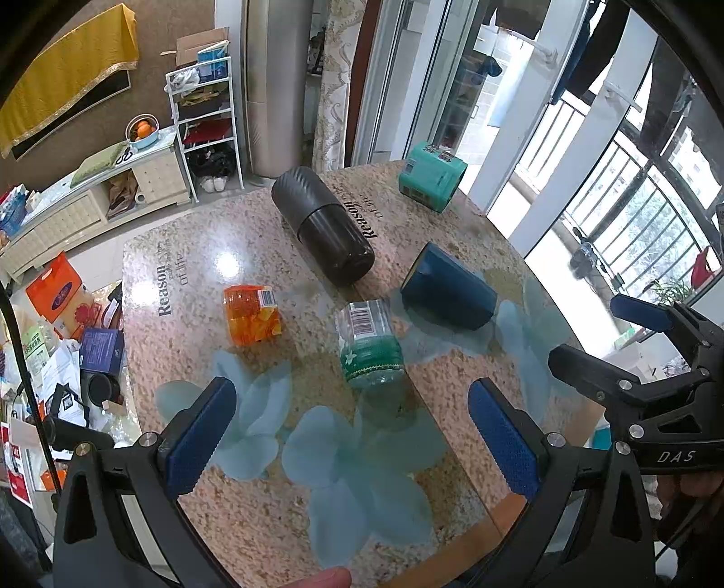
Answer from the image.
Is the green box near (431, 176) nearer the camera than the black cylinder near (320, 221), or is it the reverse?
It looks like the black cylinder is nearer.
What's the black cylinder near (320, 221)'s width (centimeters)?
About 6.9 centimeters, judging by the image.
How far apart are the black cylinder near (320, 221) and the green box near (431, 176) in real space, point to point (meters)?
Best guess: 0.212 meters.
